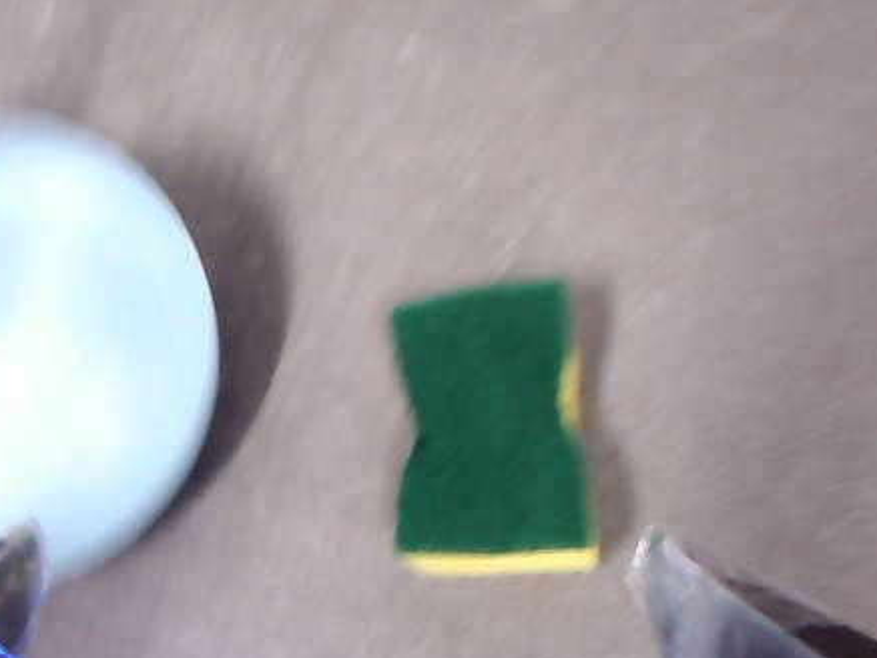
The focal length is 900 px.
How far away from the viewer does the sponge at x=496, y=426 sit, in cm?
31.5 cm
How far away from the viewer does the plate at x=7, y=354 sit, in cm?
43.3 cm
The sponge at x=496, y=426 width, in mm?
59 mm
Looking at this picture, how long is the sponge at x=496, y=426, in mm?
103 mm
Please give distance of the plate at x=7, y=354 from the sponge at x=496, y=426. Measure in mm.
246 mm
